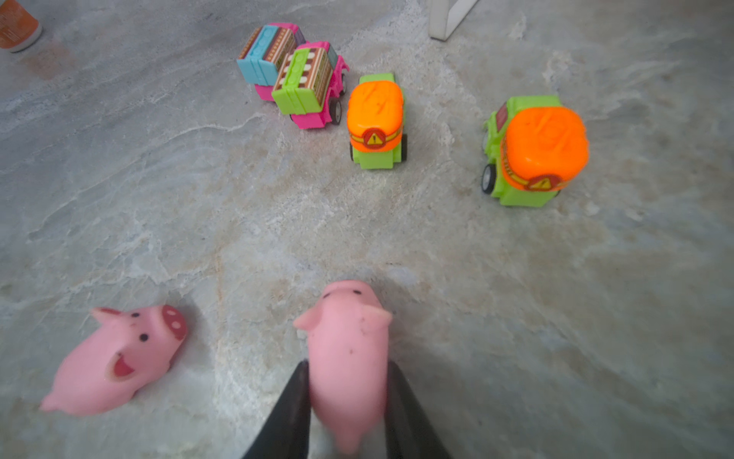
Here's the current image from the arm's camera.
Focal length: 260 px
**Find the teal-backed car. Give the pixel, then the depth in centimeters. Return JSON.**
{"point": [266, 52], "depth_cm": 15}

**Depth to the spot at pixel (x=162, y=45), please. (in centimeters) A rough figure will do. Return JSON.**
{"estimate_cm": 23}

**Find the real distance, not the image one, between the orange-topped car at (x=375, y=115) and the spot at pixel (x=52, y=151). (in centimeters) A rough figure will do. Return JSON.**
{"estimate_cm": 25}

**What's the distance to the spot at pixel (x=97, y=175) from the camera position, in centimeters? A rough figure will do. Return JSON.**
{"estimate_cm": 18}

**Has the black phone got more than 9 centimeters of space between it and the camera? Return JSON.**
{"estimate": null}

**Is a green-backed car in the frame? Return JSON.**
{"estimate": true}

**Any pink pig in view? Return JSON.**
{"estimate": true}

